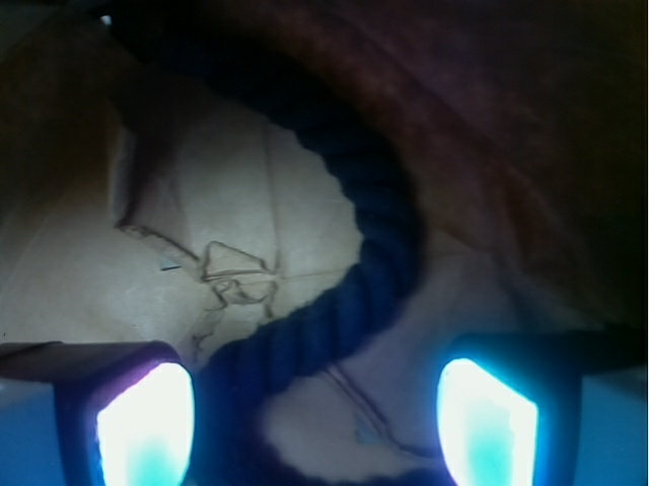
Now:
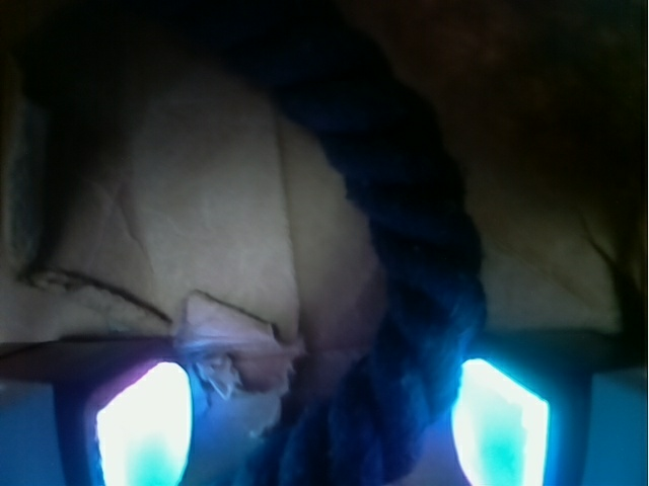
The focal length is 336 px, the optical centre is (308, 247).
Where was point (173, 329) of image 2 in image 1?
[200, 263]
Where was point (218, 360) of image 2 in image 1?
[227, 283]
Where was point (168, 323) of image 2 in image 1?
[197, 260]
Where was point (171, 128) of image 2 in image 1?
[201, 144]
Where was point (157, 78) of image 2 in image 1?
[193, 114]
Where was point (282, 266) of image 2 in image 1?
[267, 226]
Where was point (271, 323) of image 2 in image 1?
[260, 259]
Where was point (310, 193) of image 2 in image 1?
[284, 181]
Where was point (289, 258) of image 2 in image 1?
[271, 221]
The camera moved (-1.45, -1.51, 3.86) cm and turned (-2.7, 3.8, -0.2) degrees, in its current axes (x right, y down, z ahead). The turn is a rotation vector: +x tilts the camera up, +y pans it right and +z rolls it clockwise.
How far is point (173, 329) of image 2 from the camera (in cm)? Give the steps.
Same point in image 1: (200, 263)
Lens distortion: small
Without the rotation = (200, 263) rotated by (2.7, -3.8, 0.2) degrees = (175, 247)
Parallax in y = 247 − 329 = -82 px
Pixels from centre = 247 − 247 = 0 px
Depth = (focal length × move down − pixels from centre × move ahead) ÷ parallax = (336 × (-1.51) − 0 × 3.86) ÷ (-82) = (-507.36 − 0) ÷ (-82) = -507.36 ÷ (-82) = 6.2 cm
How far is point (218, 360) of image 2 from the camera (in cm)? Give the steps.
Same point in image 1: (227, 283)
Lens distortion: small
Without the rotation = (227, 283) rotated by (2.7, -3.8, 0.2) degrees = (203, 267)
Parallax in y = 267 − 360 = -93 px
Pixels from centre = 267 − 247 = 20 px
Depth = (focal length × move down − pixels from centre × move ahead) ÷ parallax = (336 × (-1.51) − 20 × 3.86) ÷ (-93) = (-507.36 − 77.2) ÷ (-93) = -584.56 ÷ (-93) = 6.3 cm
